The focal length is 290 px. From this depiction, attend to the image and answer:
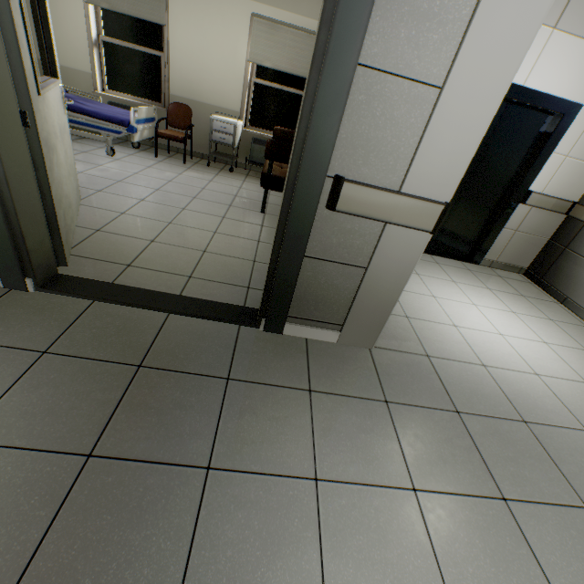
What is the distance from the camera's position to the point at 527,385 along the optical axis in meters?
2.31

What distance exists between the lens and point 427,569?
1183 millimetres

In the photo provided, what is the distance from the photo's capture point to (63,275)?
2.11 m

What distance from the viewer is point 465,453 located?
5.48ft

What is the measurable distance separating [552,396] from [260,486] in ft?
7.78

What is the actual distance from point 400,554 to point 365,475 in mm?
305

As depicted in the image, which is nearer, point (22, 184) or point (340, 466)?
point (340, 466)

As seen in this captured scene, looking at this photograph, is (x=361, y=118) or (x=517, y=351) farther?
(x=517, y=351)

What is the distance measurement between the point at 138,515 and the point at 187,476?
206 mm

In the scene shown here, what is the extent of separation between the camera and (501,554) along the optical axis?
50.7 inches

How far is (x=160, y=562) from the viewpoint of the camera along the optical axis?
103cm

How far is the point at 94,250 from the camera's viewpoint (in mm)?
2500

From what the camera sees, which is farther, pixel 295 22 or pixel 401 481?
pixel 295 22

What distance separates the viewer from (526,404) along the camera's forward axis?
2.12m

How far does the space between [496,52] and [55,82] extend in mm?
2931

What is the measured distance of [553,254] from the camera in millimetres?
4148

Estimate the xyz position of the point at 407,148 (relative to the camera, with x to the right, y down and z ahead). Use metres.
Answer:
(0.59, -0.74, 1.50)

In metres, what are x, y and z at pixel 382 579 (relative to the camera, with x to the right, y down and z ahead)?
(0.35, 1.11, 1.12)

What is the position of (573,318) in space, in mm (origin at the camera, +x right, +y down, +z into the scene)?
(3485, 322, 3615)

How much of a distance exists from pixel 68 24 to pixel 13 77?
5.35 metres

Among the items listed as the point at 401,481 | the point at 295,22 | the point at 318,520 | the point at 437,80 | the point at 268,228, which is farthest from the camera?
the point at 295,22

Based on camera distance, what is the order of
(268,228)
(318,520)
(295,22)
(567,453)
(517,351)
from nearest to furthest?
1. (318,520)
2. (567,453)
3. (517,351)
4. (268,228)
5. (295,22)

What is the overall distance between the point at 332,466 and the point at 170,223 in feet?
9.53
